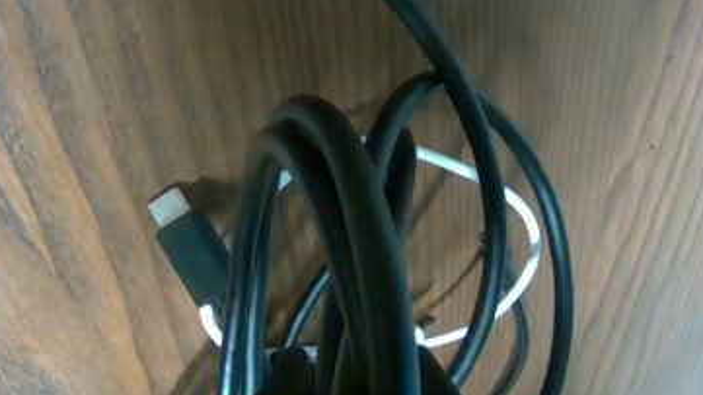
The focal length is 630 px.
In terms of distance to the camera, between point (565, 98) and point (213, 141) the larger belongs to point (565, 98).
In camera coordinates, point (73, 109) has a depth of 124 millimetres.
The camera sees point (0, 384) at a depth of 154 millimetres.
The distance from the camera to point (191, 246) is 154 millimetres.
